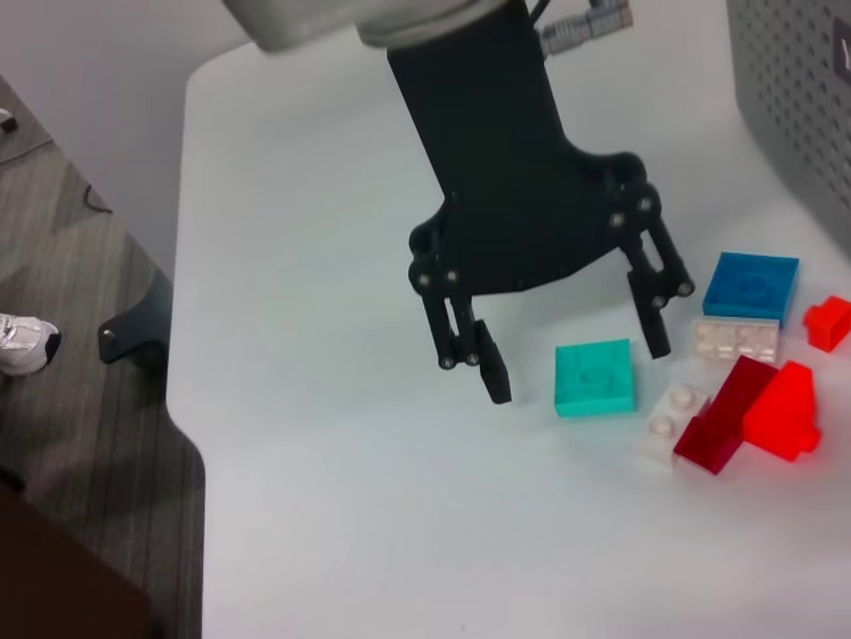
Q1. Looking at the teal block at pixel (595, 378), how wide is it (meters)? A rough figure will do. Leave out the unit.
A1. 0.03

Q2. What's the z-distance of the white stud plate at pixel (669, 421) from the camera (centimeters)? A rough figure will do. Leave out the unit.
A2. 31

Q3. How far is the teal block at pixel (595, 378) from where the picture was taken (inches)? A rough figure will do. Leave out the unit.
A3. 13

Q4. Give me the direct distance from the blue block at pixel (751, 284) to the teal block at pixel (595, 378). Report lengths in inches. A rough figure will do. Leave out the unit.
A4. 3

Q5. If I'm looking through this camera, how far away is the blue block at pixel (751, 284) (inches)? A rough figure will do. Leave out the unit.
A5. 13

